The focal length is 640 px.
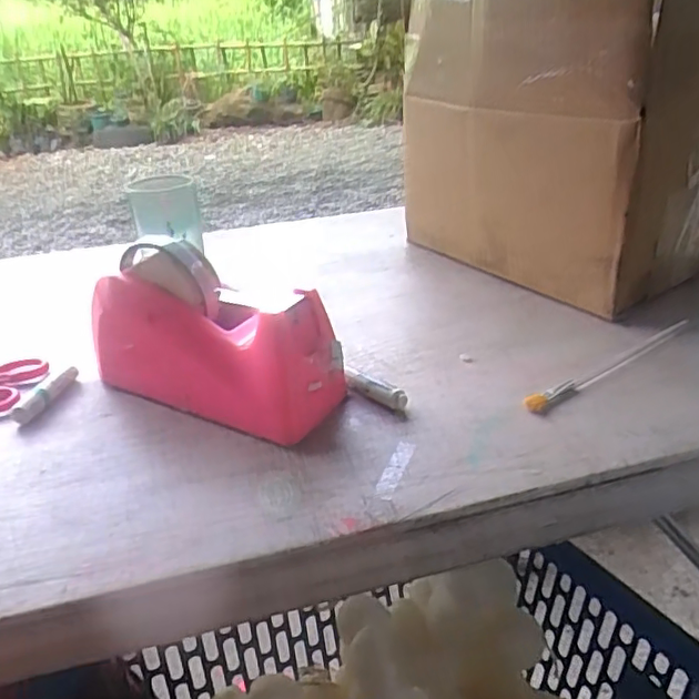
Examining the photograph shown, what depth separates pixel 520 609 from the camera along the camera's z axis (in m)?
0.545

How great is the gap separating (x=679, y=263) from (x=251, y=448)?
1.456 ft

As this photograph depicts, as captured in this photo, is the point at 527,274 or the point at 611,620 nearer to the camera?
the point at 611,620

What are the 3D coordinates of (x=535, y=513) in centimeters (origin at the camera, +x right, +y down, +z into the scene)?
(11.4, 10.0, 39.0)

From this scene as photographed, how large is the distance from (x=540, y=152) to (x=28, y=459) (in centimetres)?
46.7

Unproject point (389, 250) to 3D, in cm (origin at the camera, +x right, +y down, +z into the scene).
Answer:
(4.8, -11.7, 75.5)

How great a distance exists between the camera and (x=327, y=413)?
1.477ft

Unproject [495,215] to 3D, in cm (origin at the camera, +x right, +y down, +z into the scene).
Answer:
(14.7, -13.5, 64.2)

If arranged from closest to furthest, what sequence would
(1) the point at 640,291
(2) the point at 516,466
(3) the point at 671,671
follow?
(2) the point at 516,466 < (3) the point at 671,671 < (1) the point at 640,291

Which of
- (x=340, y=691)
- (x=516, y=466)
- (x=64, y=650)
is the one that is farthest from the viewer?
(x=340, y=691)

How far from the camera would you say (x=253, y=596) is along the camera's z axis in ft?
1.175

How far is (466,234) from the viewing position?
2.292 ft

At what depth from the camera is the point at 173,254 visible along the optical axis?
0.444m

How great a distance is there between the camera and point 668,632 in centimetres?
45.9

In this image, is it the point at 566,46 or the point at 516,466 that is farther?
the point at 566,46

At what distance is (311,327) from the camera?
1.363 ft

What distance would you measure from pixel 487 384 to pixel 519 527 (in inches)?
5.01

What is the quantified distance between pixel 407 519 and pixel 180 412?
0.192 meters

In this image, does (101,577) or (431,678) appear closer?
(101,577)

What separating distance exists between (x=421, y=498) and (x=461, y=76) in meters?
0.446

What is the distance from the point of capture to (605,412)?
0.451 metres

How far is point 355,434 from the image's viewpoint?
1.438ft

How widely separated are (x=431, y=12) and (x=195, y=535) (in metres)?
0.543
